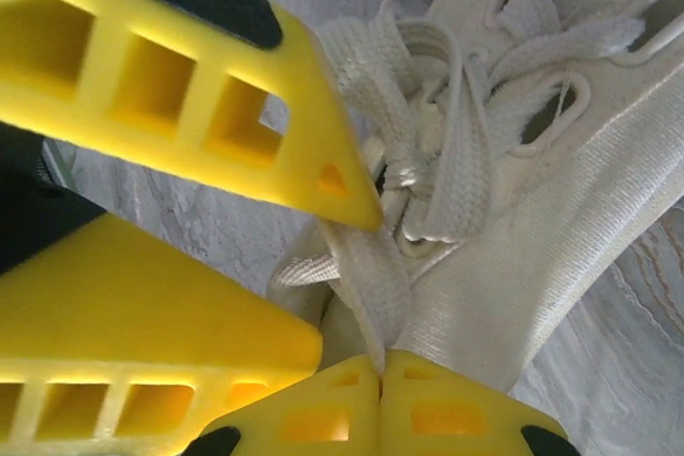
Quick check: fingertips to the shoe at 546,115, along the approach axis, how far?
The forward distance from the fingertips along the tool axis to the shoe at 546,115 is 1.4 in.
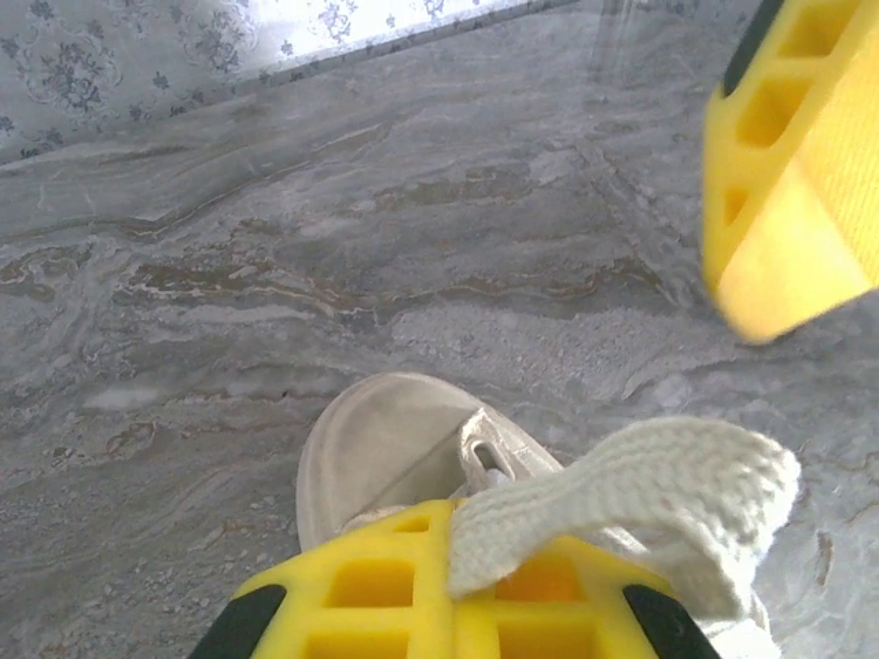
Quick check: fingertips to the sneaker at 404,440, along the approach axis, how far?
The forward distance from the fingertips along the tool axis to the sneaker at 404,440 is 3.5 in.
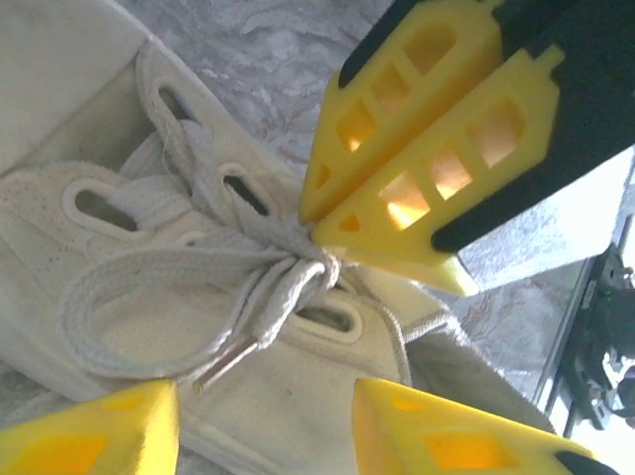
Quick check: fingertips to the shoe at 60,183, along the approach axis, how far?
The forward distance from the fingertips along the tool axis to the shoe at 60,183 is 1.6 in.
